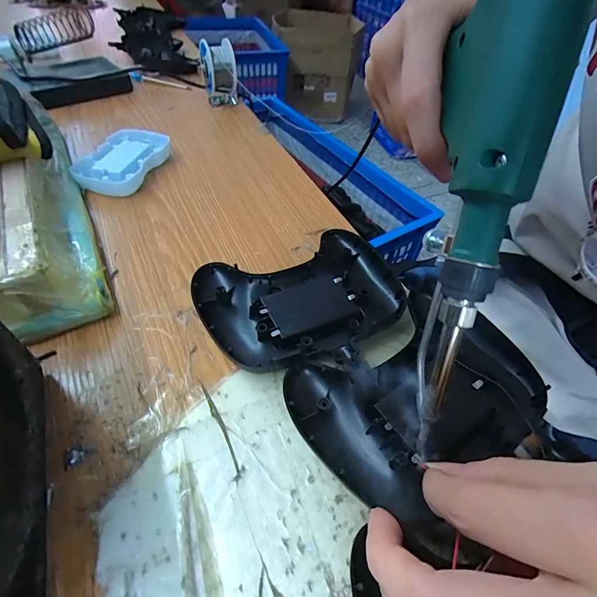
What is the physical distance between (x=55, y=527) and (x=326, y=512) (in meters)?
0.11

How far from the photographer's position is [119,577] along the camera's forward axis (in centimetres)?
13.5

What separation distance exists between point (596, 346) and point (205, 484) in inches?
9.26

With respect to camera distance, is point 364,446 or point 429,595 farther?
point 364,446

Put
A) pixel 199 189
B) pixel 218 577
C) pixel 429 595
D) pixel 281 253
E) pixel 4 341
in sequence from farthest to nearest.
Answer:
pixel 199 189, pixel 281 253, pixel 4 341, pixel 218 577, pixel 429 595

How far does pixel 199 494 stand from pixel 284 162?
29.5 centimetres

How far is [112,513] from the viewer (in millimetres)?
149

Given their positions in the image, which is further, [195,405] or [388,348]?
[388,348]

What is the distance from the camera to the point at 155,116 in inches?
15.76

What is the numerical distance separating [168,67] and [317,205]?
1.070 ft

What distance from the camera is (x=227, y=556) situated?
0.14 m

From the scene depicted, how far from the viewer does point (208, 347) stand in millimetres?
208

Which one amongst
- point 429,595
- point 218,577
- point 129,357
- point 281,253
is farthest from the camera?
point 281,253

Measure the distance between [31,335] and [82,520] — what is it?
0.350ft

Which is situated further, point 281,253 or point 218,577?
point 281,253

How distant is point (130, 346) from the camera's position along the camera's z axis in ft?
0.68

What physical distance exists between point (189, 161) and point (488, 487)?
0.34 meters

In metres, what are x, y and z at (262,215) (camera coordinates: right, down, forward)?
(-0.030, -0.069, 0.294)

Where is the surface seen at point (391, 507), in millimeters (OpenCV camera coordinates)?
(40, 90, 152)

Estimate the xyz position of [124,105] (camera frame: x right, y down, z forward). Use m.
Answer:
(-0.205, -0.228, 0.419)

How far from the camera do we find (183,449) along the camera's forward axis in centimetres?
16.8

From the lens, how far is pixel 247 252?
0.861ft

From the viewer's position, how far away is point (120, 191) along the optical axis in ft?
0.97
